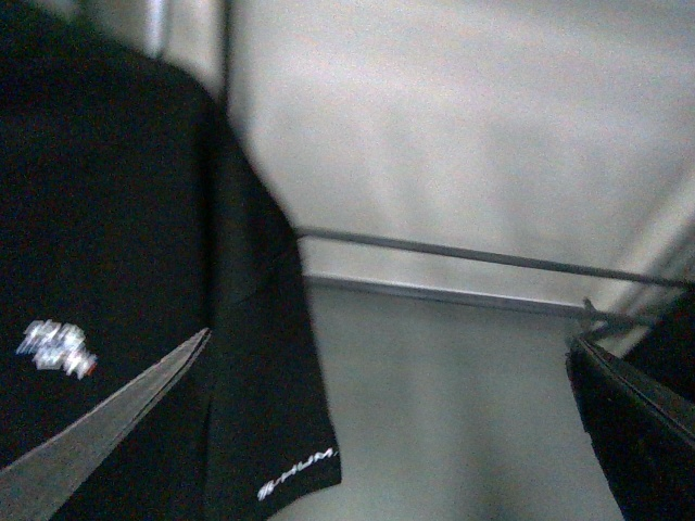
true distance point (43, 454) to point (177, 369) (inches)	0.9
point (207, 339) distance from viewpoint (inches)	3.6
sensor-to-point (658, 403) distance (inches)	2.9
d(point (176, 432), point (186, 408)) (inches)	0.2
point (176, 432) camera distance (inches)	3.2
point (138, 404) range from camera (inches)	2.8
